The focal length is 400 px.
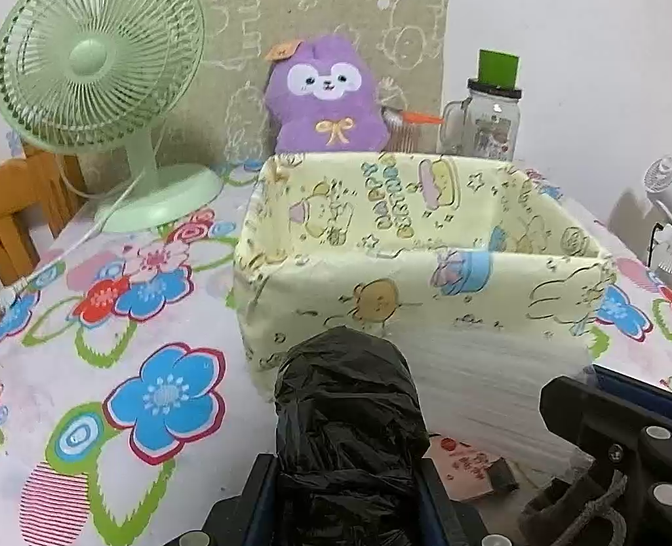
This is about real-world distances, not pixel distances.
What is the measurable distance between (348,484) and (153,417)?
0.578 feet

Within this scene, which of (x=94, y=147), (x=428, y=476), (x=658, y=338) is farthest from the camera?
(x=94, y=147)

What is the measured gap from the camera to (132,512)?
0.541ft

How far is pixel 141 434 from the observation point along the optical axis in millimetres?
207

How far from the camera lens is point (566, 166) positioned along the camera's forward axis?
0.668 m

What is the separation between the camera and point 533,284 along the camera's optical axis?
18.0cm

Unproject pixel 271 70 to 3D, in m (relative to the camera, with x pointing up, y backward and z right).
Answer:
(0.280, -0.495, -0.086)

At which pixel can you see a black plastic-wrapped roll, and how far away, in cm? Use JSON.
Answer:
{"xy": [343, 402], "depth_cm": 10.4}

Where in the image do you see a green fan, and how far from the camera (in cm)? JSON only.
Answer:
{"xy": [101, 67], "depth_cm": 28.7}

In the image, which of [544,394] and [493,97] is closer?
[544,394]

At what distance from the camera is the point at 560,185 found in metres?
0.689

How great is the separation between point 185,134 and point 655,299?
2.096 ft

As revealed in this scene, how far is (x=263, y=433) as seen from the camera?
0.210m

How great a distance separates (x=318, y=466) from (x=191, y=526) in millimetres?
121

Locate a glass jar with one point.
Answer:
[488, 113]

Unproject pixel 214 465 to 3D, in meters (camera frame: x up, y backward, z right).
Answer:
(-0.101, -0.192, -0.067)

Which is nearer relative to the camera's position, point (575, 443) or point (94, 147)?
point (575, 443)

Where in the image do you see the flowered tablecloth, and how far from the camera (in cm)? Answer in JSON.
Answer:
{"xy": [88, 375], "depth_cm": 24.6}

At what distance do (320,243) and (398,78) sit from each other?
375 millimetres

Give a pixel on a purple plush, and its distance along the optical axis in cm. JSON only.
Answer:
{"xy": [327, 100], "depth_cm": 46.0}

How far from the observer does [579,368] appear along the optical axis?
0.401 ft

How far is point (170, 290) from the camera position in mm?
328
